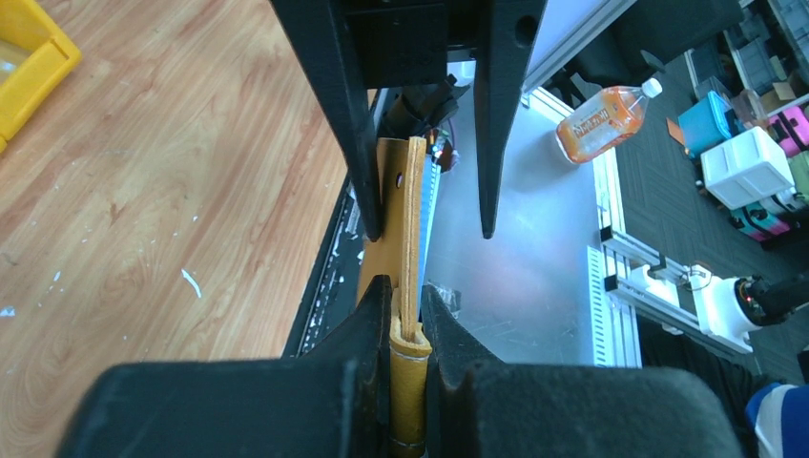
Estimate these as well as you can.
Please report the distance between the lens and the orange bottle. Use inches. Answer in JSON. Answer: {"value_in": 30.5}
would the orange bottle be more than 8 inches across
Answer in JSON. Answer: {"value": false}
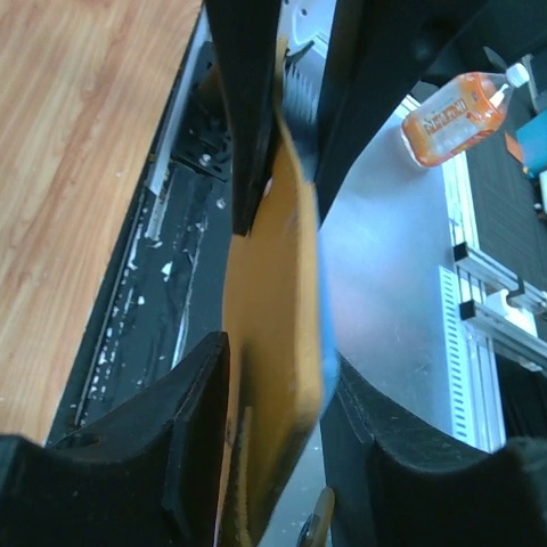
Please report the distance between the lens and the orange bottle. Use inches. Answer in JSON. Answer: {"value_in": 30.1}
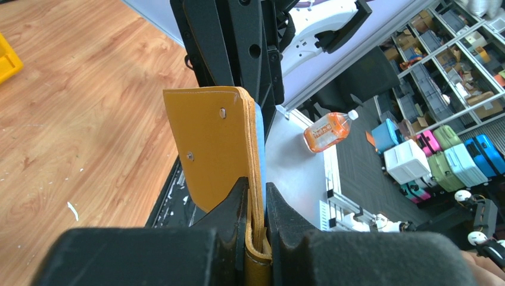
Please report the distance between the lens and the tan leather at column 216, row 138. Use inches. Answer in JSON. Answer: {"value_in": 6.1}
